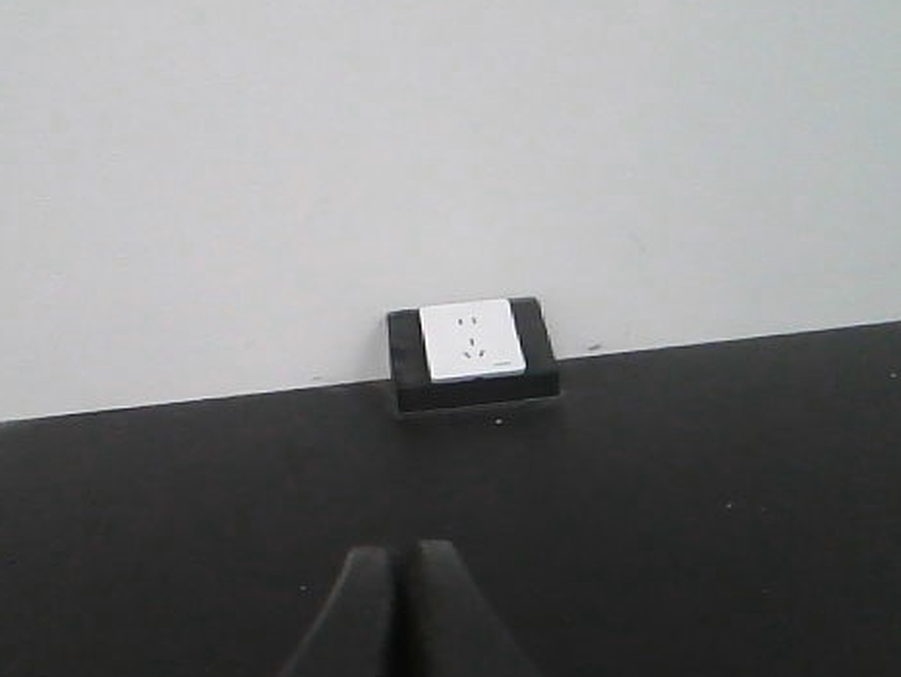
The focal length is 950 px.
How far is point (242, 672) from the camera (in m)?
0.528
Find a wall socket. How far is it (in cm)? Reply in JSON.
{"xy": [470, 339], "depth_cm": 87.3}
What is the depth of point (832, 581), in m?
0.561
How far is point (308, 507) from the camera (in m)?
0.697
